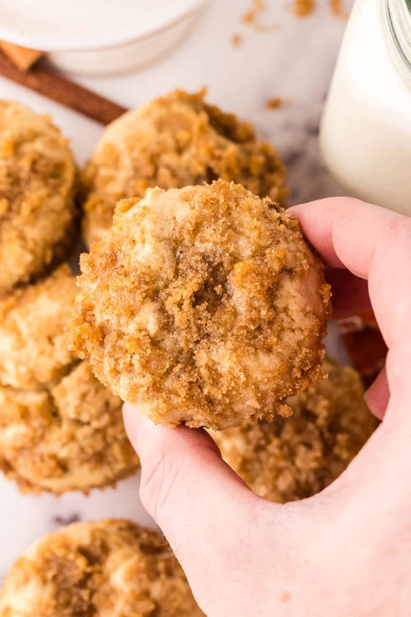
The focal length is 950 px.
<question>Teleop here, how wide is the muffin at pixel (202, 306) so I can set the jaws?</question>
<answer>About 72 mm</answer>
